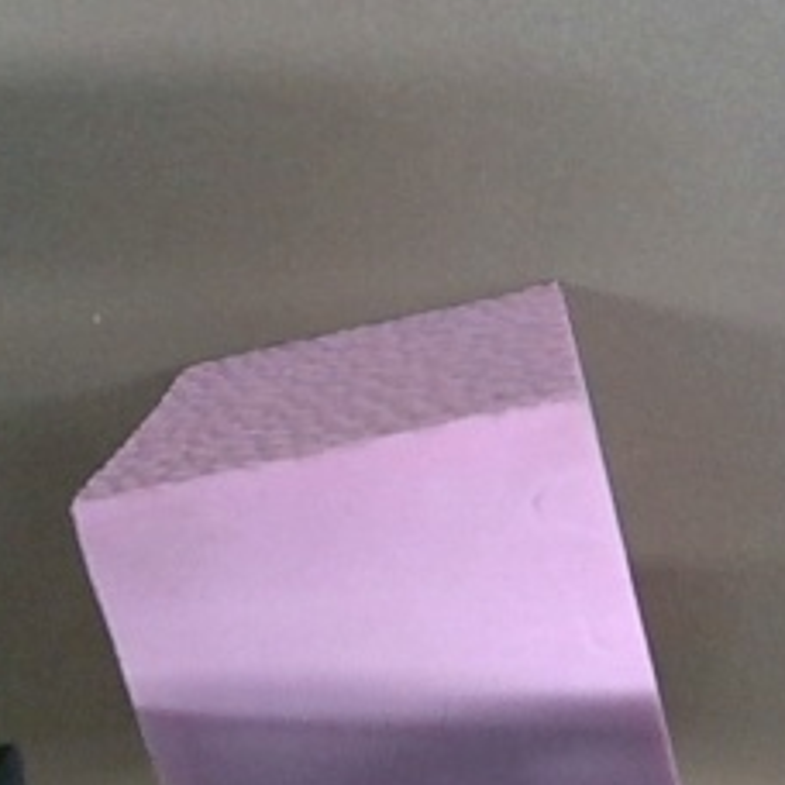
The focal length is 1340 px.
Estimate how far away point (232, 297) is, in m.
0.204
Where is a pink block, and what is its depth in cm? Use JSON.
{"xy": [352, 545], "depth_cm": 14.5}
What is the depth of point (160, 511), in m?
0.144
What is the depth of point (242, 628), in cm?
14.6
